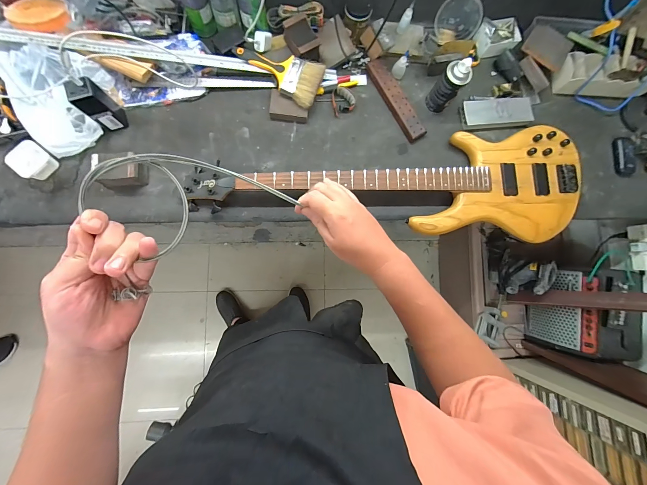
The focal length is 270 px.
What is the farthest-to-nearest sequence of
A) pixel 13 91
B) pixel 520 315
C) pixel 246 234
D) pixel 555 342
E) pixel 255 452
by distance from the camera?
pixel 246 234 → pixel 520 315 → pixel 555 342 → pixel 13 91 → pixel 255 452

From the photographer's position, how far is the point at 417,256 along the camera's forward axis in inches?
61.01

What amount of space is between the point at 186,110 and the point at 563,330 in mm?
1418

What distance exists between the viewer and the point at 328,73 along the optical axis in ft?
2.487

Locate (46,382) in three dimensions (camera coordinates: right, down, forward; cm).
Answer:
(-27.6, 13.9, 27.3)

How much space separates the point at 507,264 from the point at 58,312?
1251mm

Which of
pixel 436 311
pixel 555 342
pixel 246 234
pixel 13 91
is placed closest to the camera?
pixel 436 311

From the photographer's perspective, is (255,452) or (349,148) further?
(349,148)

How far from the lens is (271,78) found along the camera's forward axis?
739 mm

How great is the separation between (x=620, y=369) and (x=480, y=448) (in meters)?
1.039

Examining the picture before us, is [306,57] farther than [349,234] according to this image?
Yes

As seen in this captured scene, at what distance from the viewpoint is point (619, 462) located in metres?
0.679

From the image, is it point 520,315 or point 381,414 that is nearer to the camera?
point 381,414

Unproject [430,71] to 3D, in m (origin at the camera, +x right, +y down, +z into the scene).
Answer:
(0.311, -0.495, 0.794)

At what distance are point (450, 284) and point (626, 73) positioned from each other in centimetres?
100.0

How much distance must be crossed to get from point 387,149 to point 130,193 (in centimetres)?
68.8

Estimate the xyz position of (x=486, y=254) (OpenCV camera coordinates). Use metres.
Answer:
(0.686, 0.052, 1.157)

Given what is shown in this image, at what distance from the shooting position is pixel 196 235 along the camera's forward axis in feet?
4.629

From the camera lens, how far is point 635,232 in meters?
0.917

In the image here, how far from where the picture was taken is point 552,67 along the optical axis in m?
0.801

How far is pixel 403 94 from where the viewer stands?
2.509 feet

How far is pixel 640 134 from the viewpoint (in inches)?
32.01

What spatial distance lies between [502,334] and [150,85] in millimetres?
1472
